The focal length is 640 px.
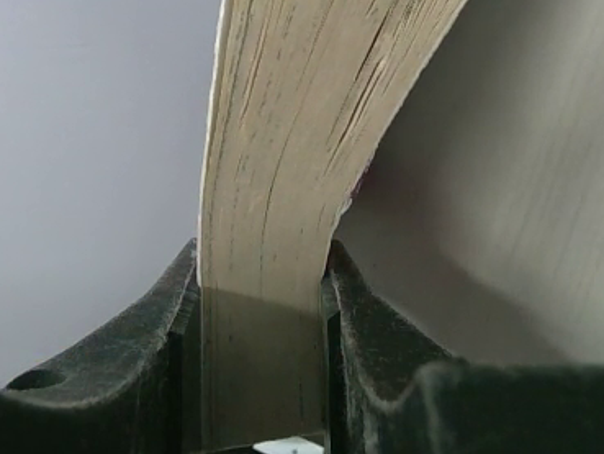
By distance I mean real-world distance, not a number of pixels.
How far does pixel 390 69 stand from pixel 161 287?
5.5 cm

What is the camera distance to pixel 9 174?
0.618 metres

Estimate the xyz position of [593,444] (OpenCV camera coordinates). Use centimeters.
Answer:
(1.4, 1.1, 3.2)

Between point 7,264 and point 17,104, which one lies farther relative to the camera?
point 7,264

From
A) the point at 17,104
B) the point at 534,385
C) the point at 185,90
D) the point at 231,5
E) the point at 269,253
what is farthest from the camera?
the point at 185,90

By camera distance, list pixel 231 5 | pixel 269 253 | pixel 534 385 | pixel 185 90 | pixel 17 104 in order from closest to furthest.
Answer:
pixel 534 385, pixel 231 5, pixel 269 253, pixel 17 104, pixel 185 90

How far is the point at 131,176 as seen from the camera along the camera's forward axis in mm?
663

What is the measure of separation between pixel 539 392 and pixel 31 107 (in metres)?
0.631

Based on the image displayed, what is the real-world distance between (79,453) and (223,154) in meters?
0.063

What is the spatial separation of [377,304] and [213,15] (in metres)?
0.558

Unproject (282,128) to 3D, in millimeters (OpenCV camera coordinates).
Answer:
(-3, -17, 108)

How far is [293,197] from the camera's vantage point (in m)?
0.114

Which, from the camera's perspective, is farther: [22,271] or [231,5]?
[22,271]

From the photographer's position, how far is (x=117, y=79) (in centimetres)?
60.8

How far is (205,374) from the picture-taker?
0.113m

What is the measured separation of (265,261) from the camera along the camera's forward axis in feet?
0.386

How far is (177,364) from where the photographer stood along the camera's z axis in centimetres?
8.8

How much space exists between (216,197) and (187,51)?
542 millimetres

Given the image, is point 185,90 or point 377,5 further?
point 185,90

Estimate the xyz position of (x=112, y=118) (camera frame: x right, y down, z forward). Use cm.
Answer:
(-18.7, -10.7, 62.5)

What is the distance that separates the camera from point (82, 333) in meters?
0.736

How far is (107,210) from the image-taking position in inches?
26.46

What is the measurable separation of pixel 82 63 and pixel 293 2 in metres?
0.545
